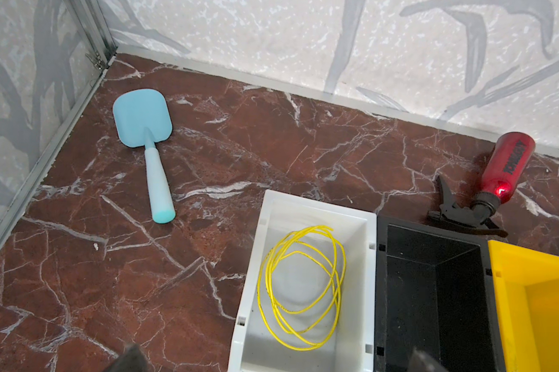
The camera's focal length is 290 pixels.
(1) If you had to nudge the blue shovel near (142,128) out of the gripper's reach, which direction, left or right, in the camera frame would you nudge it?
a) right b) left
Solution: b
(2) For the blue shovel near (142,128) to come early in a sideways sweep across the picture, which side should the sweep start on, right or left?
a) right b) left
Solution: b
